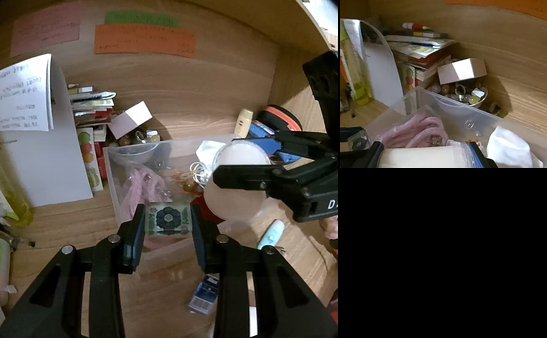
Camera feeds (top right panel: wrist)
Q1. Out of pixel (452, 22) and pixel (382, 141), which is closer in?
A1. pixel (382, 141)

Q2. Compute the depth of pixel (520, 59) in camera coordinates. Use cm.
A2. 26 cm

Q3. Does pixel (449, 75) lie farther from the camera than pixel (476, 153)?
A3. yes

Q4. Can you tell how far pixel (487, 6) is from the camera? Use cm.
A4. 25 cm

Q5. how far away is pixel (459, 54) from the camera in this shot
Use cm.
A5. 33 cm

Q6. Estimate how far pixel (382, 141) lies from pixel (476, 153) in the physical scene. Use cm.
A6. 14 cm

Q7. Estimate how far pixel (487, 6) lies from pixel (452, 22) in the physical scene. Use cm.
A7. 8 cm

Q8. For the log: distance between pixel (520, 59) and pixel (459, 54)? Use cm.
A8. 13 cm

